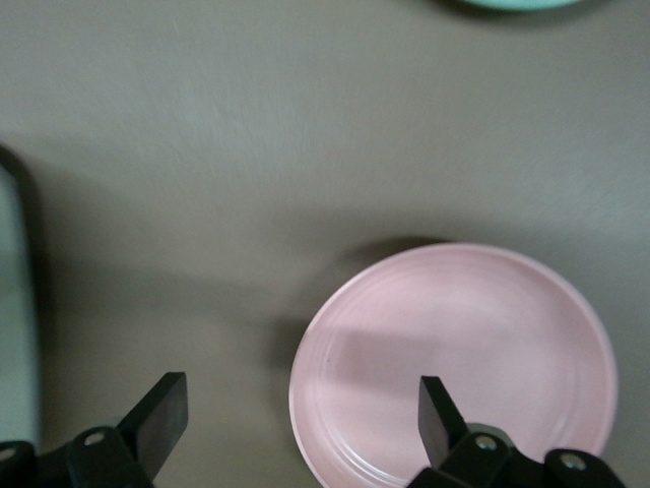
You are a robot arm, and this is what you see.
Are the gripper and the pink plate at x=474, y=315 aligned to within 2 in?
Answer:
No
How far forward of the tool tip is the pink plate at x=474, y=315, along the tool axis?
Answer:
~3.6 in
